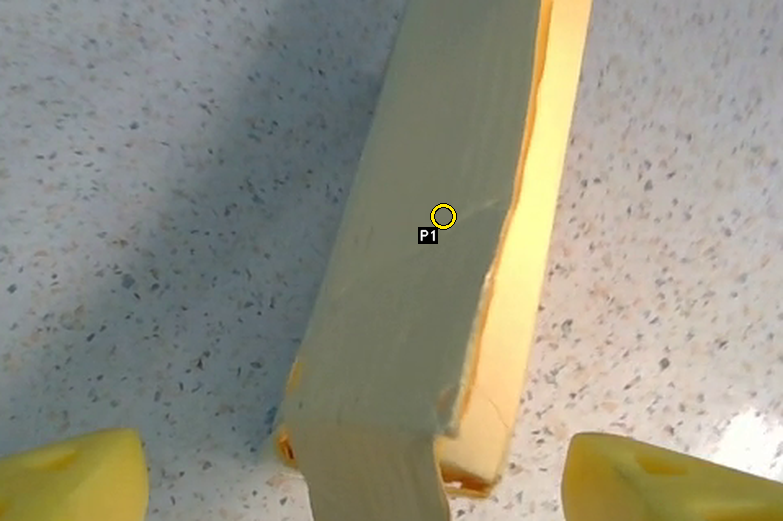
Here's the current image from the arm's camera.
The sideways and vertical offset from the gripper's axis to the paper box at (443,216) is 0.016 m right and 0.023 m up.
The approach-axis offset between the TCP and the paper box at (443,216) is 0.036 m.
